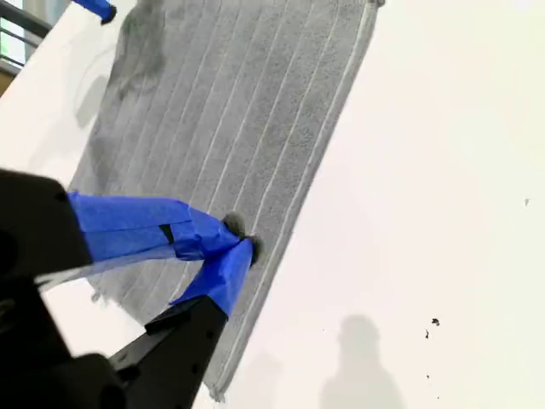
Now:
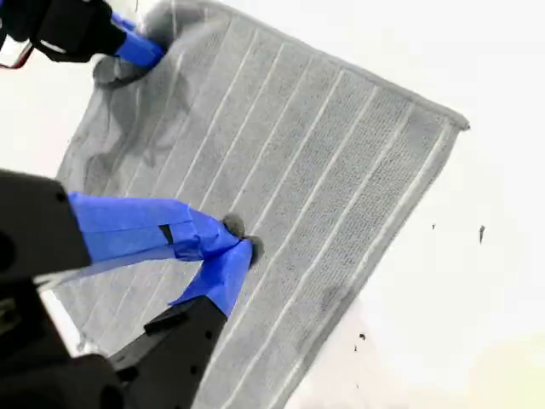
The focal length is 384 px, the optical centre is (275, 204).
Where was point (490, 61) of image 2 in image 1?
out of view
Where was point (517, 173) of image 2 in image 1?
out of view
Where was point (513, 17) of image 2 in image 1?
out of view
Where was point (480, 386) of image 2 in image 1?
out of view
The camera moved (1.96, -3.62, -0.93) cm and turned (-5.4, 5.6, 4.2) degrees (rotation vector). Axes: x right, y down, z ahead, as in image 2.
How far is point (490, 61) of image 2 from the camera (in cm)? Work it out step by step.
Same point in image 1: out of view, so can't triangulate
Depth ≈ 19.9 cm
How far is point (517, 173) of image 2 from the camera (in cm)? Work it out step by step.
Same point in image 1: out of view, so can't triangulate
Depth ≈ 19.1 cm
